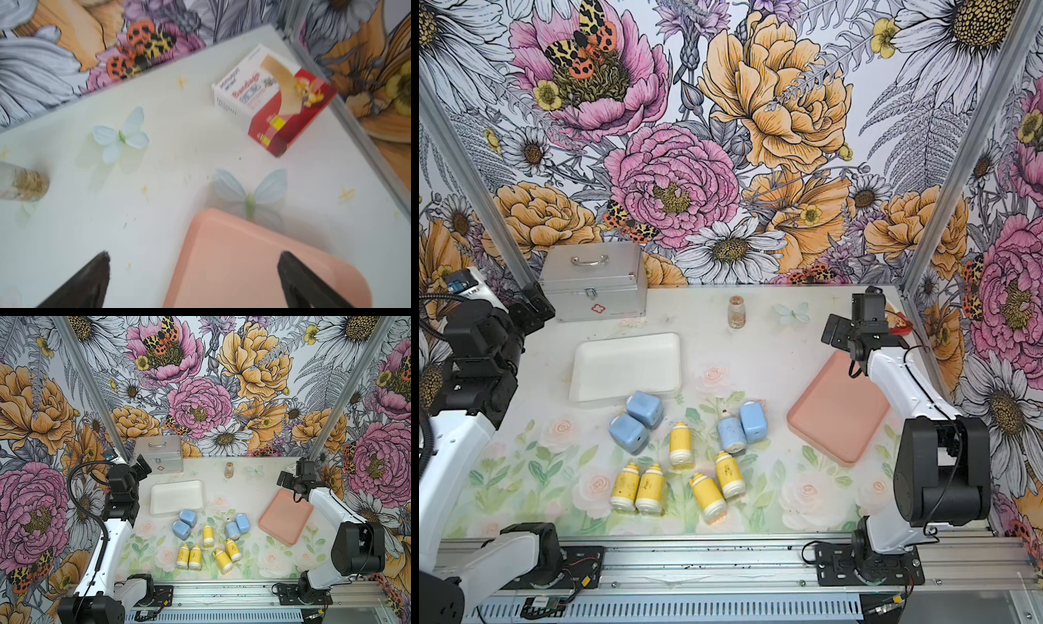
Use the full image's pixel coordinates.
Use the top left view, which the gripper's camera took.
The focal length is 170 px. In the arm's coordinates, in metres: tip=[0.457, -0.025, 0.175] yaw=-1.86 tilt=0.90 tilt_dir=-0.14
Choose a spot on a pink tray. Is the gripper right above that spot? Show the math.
Pink tray: pixel (245, 267)
Where the gripper would land: (215, 249)
Offset right in the image ≈ 0.037 m
Offset up in the image ≈ -0.018 m
Image right, in the arm's axes = (cos(yaw), sin(yaw)) = (cos(-1.86), sin(-1.86)) = (-0.285, -0.958)
Image up, in the arm's axes = (-sin(yaw), cos(yaw)) = (0.958, -0.285)
Move = offset right × image right + offset up × image up = 0.037 × (-0.285, -0.958) + (-0.018) × (0.958, -0.285) = (-0.028, -0.030) m
Goal = tip + move = (0.457, -0.025) + (-0.028, -0.030) = (0.429, -0.055) m
Distance to move = √((-0.028)² + (-0.030)²) = 0.041 m
Lined up (within 0.02 m)? 0.041 ≥ 0.02, so no
